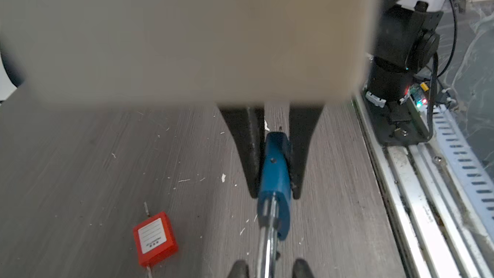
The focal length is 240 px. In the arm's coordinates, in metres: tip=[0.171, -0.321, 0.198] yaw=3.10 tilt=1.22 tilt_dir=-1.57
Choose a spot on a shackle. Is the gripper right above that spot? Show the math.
Shackle: pixel (266, 260)
Spot straight below the gripper: (266, 276)
Gap right in the image ~ 0.002 m
Gap up in the image ~ 0.001 m
Image right, in the arm's axes = (cos(yaw), sin(yaw)) = (cos(3.10), sin(3.10)) = (-0.999, 0.042)
Image up, in the arm's axes = (-sin(yaw), cos(yaw)) = (-0.042, -0.999)
Move = gap right * image right + gap up * image up = 0.002 * (-0.999, 0.042) + 0.001 * (-0.042, -0.999) = (-0.002, -0.001) m
Target = tip + move = (0.171, -0.321) + (-0.002, -0.001) = (0.169, -0.322) m
Length of the move = sqrt((-0.002)**2 + (-0.001)**2) = 0.002 m
Lined up (within 0.02 m)? 0.002 < 0.02, so yes
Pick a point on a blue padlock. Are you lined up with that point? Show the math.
Blue padlock: pixel (274, 172)
Spot straight below the gripper: (266, 276)
Gap right in the image ~ 0.006 m
Gap up in the image ~ 0.033 m
Image right, in the arm's axes = (cos(yaw), sin(yaw)) = (cos(3.10), sin(3.10)) = (-0.999, 0.042)
Image up, in the arm's axes = (-sin(yaw), cos(yaw)) = (-0.042, -0.999)
Move = gap right * image right + gap up * image up = 0.006 * (-0.999, 0.042) + 0.033 * (-0.042, -0.999) = (-0.007, -0.033) m
Target = tip + move = (0.171, -0.321) + (-0.007, -0.033) = (0.164, -0.354) m
Length of the move = sqrt((-0.007)**2 + (-0.033)**2) = 0.034 m
Lined up (within 0.02 m)? 0.034 >= 0.02, so no
